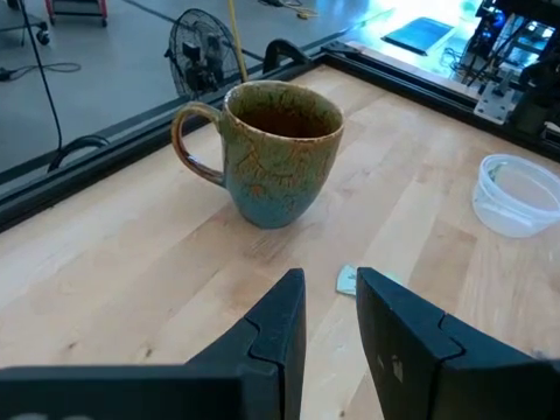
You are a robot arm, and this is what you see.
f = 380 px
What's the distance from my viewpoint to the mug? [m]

~0.294 meters

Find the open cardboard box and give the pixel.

I can't find the open cardboard box in this picture.

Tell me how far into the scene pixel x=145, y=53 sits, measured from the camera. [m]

~2.735 meters

